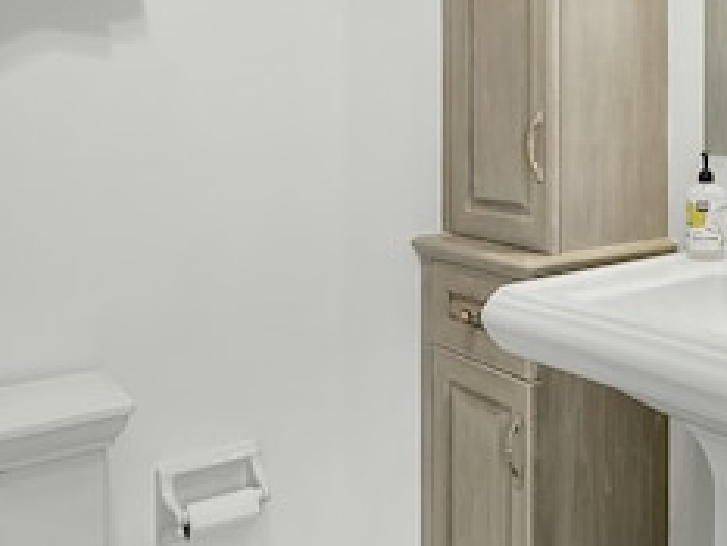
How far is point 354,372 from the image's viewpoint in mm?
2046

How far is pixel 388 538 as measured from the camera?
2138 millimetres

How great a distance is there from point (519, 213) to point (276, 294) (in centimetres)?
53

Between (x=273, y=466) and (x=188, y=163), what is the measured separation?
65 centimetres

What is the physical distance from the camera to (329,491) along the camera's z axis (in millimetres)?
2054

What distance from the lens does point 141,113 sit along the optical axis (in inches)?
69.8

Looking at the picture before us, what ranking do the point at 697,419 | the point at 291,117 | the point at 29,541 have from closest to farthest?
1. the point at 697,419
2. the point at 29,541
3. the point at 291,117

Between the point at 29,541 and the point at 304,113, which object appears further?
the point at 304,113

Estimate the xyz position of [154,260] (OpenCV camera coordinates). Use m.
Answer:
(-0.37, -0.04, 1.83)

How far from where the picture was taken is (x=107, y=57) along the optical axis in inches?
68.0

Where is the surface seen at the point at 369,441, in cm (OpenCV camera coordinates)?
(4, 36, 209)

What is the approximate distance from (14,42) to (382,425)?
108 cm

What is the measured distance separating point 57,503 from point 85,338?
314 mm

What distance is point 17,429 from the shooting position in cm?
155

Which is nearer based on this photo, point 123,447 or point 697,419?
point 697,419

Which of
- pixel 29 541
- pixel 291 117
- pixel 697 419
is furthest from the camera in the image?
pixel 291 117

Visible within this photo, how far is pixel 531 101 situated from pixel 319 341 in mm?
695

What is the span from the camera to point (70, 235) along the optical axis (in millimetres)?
1763

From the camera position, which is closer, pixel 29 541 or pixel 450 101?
pixel 29 541

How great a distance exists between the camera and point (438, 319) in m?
2.02

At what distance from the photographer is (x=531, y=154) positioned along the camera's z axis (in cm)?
173

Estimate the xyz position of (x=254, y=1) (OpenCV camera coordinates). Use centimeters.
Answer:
(-21, -56, 182)

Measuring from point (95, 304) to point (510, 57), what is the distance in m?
0.91
